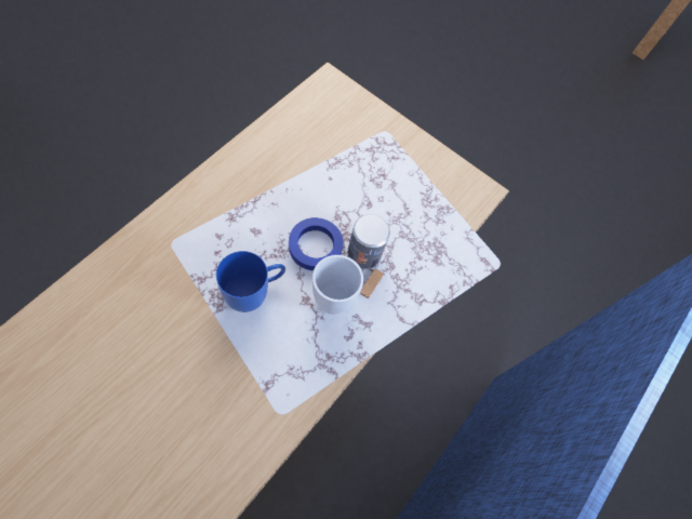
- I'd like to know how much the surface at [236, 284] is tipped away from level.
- Approximately 0°
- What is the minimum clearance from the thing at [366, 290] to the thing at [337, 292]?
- Approximately 1.8 cm
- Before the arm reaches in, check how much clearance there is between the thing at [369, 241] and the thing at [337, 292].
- Approximately 4.1 cm
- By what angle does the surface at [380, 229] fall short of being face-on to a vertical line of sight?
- Approximately 0°
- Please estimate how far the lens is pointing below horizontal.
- Approximately 64°
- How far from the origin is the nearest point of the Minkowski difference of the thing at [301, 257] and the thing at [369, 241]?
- Approximately 1.1 cm
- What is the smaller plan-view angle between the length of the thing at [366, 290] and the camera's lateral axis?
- Approximately 58°
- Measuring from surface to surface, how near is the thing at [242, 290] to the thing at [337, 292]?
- Approximately 6.0 cm
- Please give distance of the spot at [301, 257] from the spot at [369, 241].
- Approximately 15.5 cm
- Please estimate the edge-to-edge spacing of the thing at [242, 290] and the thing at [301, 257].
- Approximately 4.4 cm
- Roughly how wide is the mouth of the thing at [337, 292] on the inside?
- Approximately 8.6 cm
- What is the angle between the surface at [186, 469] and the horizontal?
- Approximately 0°
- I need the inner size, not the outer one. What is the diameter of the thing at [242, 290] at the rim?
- Approximately 9.2 cm
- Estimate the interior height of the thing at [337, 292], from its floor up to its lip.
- Approximately 10.7 cm
